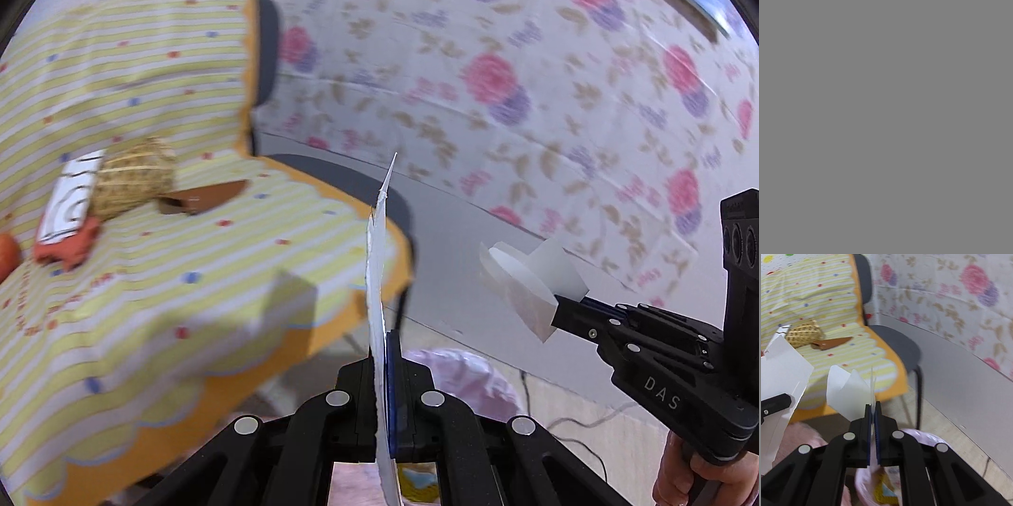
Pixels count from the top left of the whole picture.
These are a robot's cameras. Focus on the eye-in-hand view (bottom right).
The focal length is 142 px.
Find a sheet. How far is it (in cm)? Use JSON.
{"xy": [774, 384], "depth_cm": 13.9}
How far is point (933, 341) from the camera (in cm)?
58.5
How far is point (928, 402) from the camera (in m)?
0.783
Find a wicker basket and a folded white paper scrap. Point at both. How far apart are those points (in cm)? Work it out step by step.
Wicker basket: pixel (804, 332), depth: about 42.8 cm
Folded white paper scrap: pixel (848, 393), depth: about 12.9 cm
Gap in the image plane: about 25.7 cm
Depth gap = 42.8 - 12.9 = 29.9 cm
Straight-line distance = sqrt(gap in the image plane^2 + depth gap^2) = sqrt(25.7^2 + 29.9^2) = 39.4 cm
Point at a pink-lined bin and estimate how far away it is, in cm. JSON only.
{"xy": [864, 484], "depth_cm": 28.6}
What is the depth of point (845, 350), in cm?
39.9
